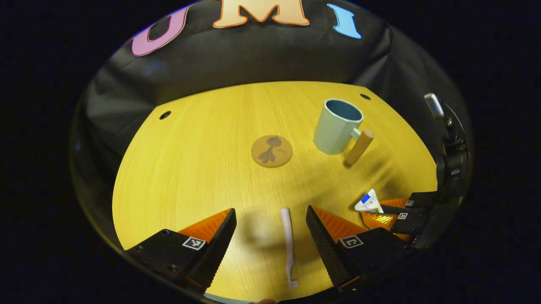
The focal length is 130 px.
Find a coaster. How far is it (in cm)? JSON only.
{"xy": [271, 147], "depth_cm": 27.7}
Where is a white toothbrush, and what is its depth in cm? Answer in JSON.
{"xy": [284, 212], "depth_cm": 19.1}
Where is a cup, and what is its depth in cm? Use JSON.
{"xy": [344, 115], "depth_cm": 24.6}
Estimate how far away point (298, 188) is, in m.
0.225
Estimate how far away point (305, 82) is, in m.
0.511
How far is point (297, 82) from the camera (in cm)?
50.7
